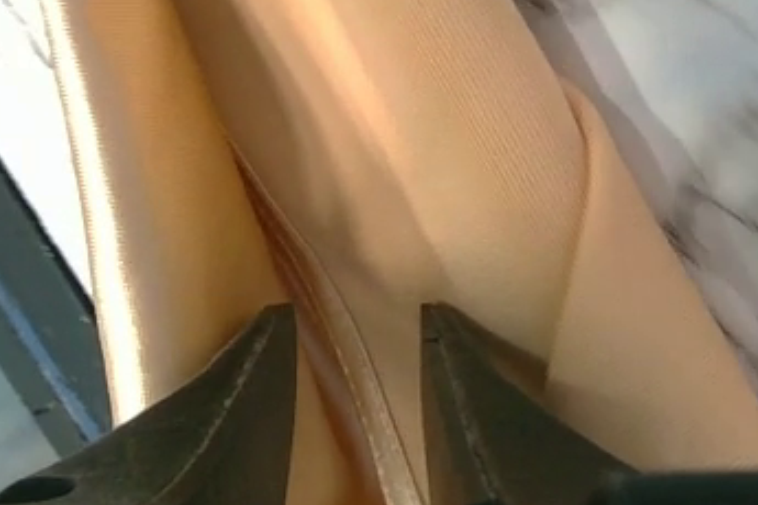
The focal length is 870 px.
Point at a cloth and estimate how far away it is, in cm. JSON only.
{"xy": [321, 115], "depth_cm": 13.0}
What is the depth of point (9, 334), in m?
0.344
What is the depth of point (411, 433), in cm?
14.8
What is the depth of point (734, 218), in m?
0.106
